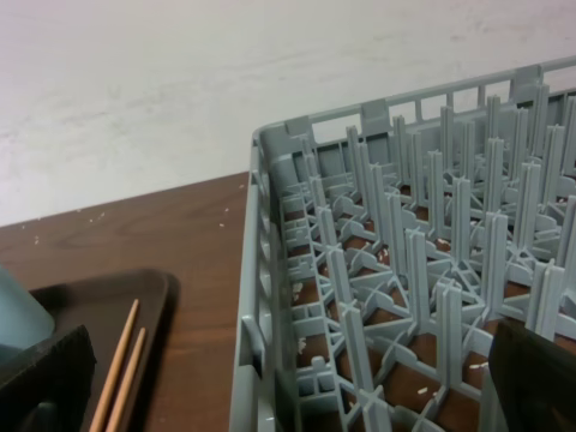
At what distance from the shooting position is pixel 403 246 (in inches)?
12.27

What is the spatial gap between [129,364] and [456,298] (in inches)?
10.18

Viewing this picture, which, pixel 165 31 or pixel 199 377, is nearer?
pixel 199 377

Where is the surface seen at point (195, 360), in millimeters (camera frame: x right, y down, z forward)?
(-75, 116, 313)

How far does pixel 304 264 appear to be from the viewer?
366 millimetres

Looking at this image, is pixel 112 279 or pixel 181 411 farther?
pixel 112 279

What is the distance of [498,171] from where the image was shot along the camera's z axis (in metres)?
0.326

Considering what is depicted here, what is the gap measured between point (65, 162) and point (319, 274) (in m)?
0.461

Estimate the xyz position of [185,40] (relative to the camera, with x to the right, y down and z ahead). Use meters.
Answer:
(-0.137, -0.235, 0.520)

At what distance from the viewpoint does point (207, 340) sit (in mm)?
330

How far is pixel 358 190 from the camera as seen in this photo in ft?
1.511

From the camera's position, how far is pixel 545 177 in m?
0.356

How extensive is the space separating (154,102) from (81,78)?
0.101m

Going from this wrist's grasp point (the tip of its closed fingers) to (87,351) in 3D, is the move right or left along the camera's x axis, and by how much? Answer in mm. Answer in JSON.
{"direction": "left", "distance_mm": 45}

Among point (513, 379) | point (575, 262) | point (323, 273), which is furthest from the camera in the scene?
point (323, 273)

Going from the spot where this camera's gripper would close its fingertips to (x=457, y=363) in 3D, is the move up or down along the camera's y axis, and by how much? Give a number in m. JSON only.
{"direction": "down", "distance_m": 0.052}

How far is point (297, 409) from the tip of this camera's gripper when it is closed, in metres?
0.162

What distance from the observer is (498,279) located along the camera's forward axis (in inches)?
10.71

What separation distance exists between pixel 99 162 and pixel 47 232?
0.130 m

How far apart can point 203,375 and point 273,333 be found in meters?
0.106

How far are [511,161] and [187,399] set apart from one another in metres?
0.379

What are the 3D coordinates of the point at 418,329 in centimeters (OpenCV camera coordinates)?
(9.3, 8.1, 27.6)

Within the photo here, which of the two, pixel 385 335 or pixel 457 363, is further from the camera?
pixel 385 335

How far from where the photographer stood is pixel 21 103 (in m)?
0.553

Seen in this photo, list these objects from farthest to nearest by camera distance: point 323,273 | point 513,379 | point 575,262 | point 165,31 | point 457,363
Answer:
point 165,31
point 323,273
point 575,262
point 457,363
point 513,379

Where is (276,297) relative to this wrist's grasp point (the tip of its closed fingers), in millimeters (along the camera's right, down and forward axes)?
(-9, 21, 175)

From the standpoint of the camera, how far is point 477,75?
21.66 inches
